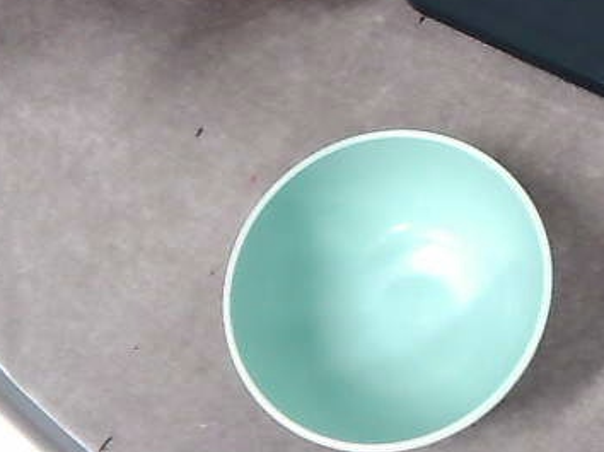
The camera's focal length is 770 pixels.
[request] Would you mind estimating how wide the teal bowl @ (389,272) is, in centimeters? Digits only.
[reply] 12.3
